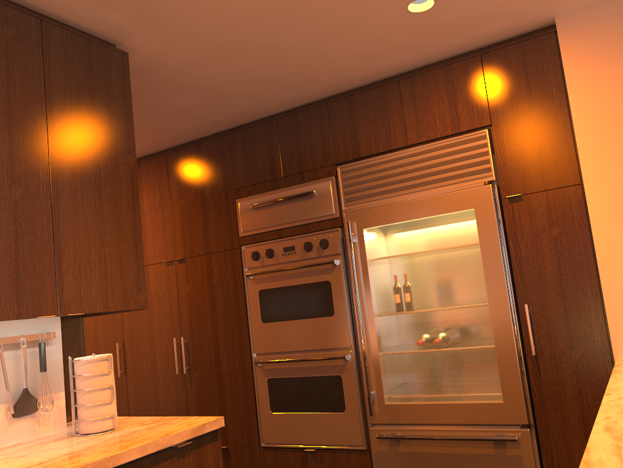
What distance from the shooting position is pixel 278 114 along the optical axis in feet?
12.4

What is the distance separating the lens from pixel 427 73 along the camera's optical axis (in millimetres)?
3227

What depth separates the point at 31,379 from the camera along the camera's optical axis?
2296 mm

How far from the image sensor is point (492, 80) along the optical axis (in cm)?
304

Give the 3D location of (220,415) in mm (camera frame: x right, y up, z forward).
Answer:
(-618, -1227, 3848)

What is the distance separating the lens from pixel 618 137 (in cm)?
269

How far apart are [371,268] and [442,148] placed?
791mm

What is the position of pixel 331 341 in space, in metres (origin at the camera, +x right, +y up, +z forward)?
(0.12, -0.65, 3.44)

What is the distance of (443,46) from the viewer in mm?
3041

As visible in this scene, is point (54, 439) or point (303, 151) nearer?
point (54, 439)

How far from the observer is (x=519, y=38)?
3019mm

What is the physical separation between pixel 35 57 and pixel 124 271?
91 centimetres

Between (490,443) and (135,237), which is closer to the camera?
(135,237)

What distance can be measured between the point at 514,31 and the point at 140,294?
2.28 meters

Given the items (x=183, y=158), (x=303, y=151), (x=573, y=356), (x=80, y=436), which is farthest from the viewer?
(x=183, y=158)

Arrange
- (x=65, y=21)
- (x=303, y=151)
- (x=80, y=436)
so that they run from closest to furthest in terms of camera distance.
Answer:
(x=80, y=436)
(x=65, y=21)
(x=303, y=151)

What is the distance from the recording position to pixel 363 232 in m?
3.35

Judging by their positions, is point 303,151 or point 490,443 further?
point 303,151

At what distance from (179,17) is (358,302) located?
70.0 inches

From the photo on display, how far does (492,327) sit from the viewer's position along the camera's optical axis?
2.95 meters

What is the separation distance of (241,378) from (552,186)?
2.25m

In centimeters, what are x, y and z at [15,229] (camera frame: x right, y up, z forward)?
(-105, 2, 202)

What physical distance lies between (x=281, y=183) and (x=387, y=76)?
94cm
